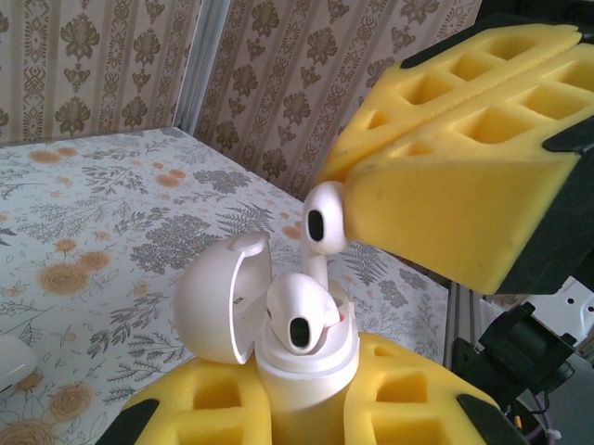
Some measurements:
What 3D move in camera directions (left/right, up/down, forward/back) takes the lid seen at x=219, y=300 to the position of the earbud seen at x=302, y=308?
right by 1.5 cm / down by 0.1 cm / forward by 0.1 cm
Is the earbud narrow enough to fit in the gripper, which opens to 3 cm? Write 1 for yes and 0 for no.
1
